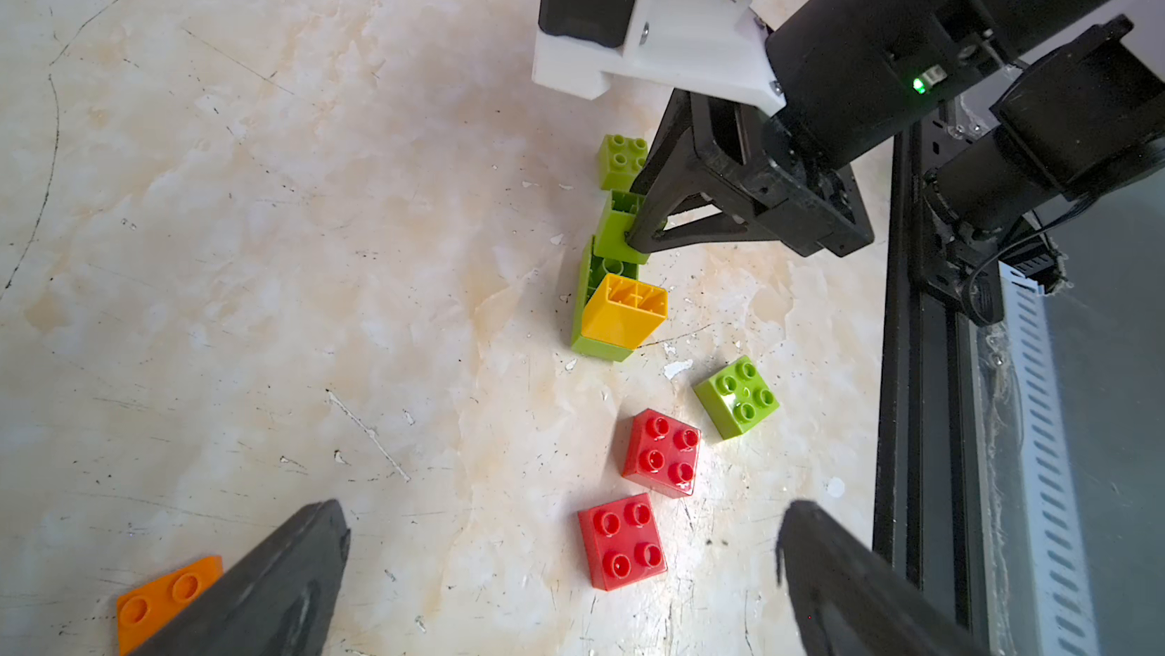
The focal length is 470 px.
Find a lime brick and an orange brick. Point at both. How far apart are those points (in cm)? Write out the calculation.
Lime brick: pixel (736, 396), depth ≈ 26.4 cm
Orange brick: pixel (169, 593), depth ≈ 18.0 cm
Difference across the image ≈ 25.3 cm
Depth difference = 26.4 - 18.0 = 8.4 cm
Distance = √(difference across the image² + depth difference²) = √(25.3² + 8.4²) = 26.7 cm
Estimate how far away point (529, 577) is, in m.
0.218
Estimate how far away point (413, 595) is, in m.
0.205
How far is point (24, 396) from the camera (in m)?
0.204
